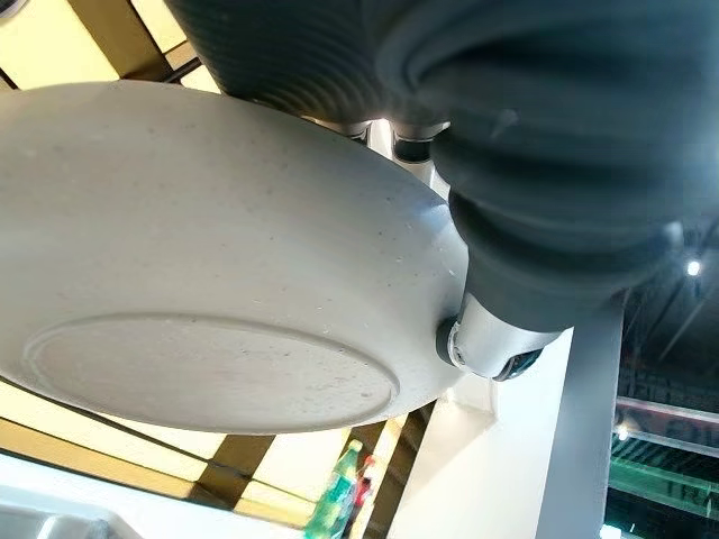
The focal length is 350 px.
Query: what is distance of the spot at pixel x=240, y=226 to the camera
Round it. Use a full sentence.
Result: The depth at the spot at pixel x=240, y=226 is 8 centimeters.
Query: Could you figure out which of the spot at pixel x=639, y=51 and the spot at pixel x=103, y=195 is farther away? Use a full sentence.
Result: In terms of distance to the camera, between the spot at pixel x=639, y=51 and the spot at pixel x=103, y=195 the larger belongs to the spot at pixel x=103, y=195.
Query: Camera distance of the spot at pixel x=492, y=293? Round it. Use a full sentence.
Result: Looking through the camera, the spot at pixel x=492, y=293 is about 8 centimeters away.
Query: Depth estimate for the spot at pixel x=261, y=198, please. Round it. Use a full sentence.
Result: In camera coordinates, the spot at pixel x=261, y=198 has a depth of 8 centimeters.
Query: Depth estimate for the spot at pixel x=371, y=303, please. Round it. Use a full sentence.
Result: In this image, the depth of the spot at pixel x=371, y=303 is roughly 9 centimeters.
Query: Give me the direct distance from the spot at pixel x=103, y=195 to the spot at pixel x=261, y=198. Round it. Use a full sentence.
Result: Measured point to point, the spot at pixel x=103, y=195 and the spot at pixel x=261, y=198 are 3 centimeters apart.
